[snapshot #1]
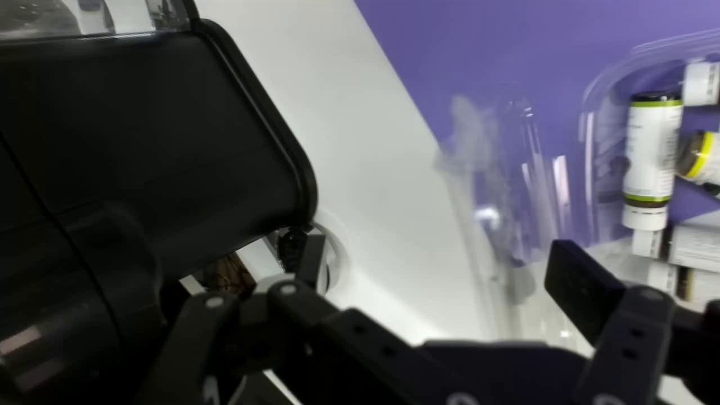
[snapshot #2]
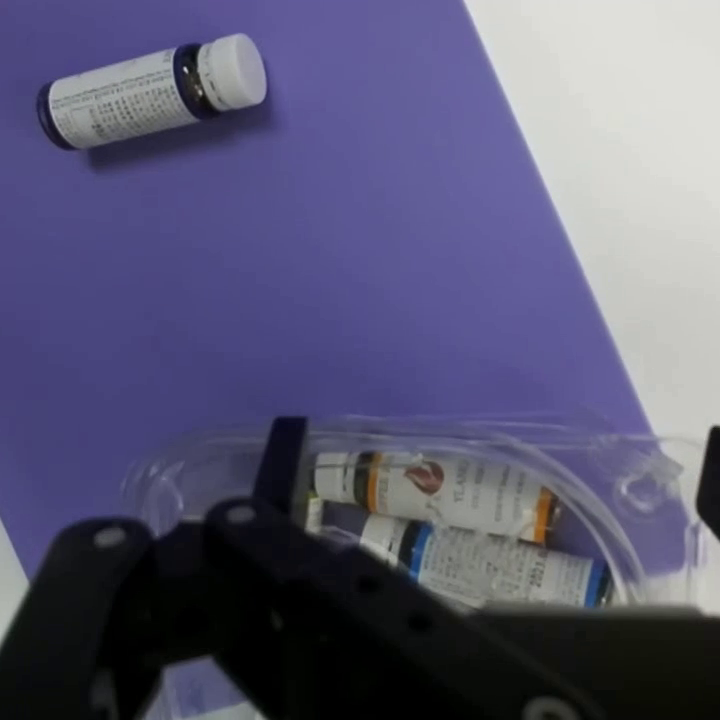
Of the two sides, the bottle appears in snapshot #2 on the left.
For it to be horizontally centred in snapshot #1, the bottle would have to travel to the left.
